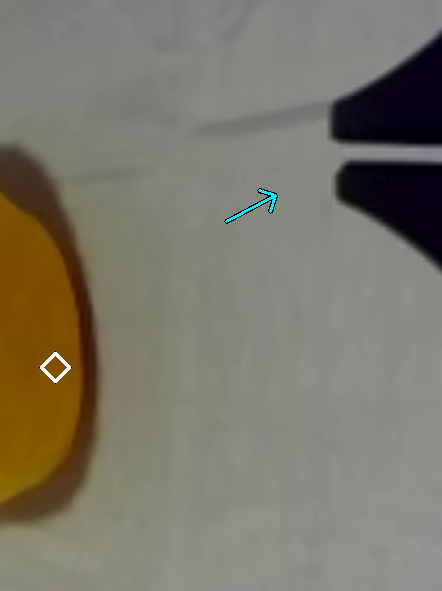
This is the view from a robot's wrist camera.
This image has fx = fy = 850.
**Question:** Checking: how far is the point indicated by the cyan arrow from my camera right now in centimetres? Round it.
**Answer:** 31 centimeters

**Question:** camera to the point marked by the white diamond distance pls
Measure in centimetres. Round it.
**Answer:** 34 centimeters

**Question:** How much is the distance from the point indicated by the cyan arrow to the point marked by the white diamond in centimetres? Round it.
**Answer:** 11 centimeters

